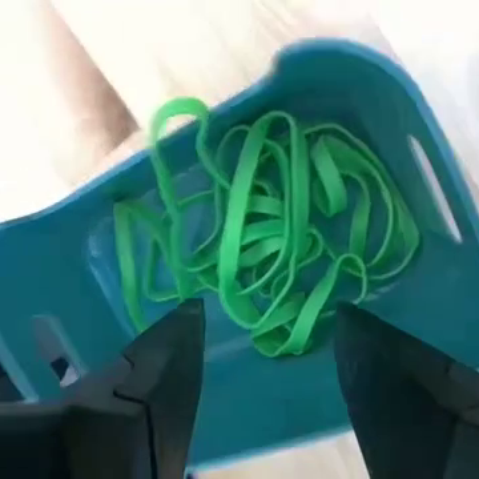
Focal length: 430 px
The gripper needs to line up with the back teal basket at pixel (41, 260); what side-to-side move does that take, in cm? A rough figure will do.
9 centimeters left
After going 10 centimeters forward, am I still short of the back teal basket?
no
